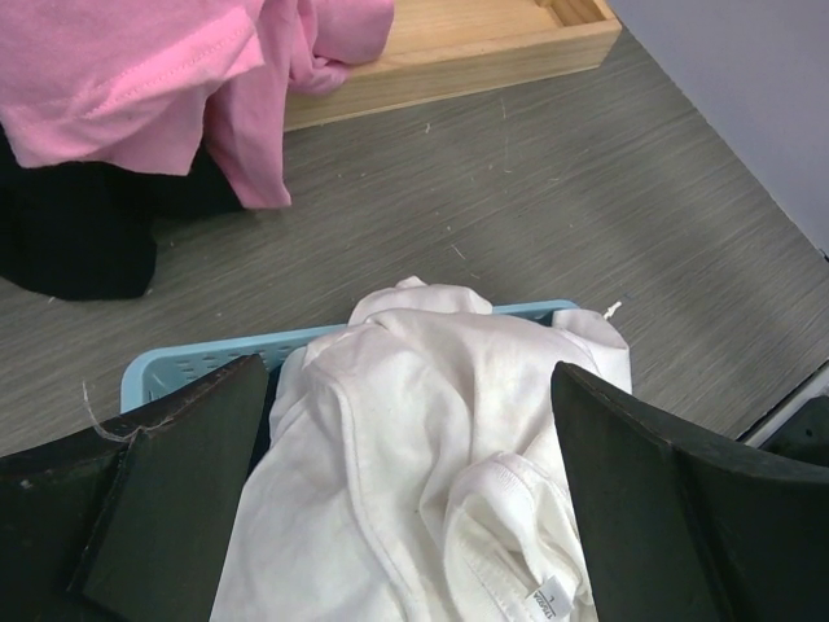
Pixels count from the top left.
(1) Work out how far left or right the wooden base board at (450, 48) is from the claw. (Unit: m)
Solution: 0.034 meters to the right
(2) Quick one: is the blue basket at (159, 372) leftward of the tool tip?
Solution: yes
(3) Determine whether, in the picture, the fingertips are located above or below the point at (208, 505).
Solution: above
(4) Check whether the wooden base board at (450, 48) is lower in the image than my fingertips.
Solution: no
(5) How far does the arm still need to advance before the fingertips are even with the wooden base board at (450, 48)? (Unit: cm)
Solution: 40.8 centimeters
